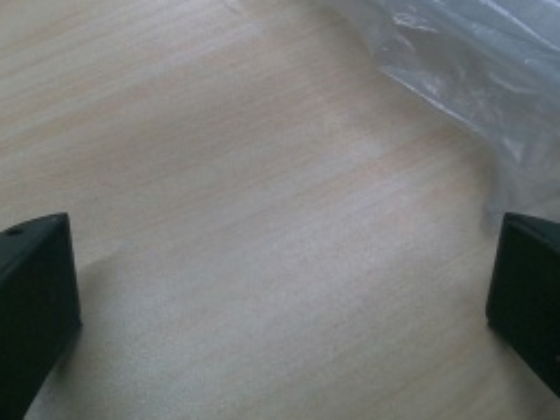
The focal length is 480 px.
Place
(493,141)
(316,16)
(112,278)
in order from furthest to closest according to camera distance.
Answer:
1. (316,16)
2. (493,141)
3. (112,278)

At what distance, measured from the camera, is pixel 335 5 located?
0.500 feet

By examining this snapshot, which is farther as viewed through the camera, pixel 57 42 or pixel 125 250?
pixel 57 42

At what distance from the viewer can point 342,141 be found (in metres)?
0.136

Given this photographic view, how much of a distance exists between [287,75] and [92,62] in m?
0.059

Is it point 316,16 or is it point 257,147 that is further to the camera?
point 316,16

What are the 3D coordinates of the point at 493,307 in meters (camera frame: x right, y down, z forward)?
(0.049, 0.022, 0.114)

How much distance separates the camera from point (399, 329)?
116 millimetres

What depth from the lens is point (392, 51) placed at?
14.3 cm

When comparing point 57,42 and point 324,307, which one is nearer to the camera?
point 324,307

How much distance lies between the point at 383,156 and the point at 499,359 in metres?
0.058

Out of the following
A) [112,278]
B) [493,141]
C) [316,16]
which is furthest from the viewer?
[316,16]

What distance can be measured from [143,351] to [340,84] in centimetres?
9.2

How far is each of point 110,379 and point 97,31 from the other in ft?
0.338

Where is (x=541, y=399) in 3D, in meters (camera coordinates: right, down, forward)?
(0.059, 0.043, 0.113)

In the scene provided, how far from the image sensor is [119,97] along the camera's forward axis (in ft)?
0.441

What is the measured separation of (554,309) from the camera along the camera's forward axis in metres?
0.084

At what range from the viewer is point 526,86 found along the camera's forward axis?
0.455 feet

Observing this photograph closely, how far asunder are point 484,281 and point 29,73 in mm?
138

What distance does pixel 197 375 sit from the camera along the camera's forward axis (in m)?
0.106

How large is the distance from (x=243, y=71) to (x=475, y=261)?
0.274ft

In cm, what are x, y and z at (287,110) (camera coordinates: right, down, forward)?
(0.2, -2.9, 13.9)

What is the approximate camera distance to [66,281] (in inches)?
3.33
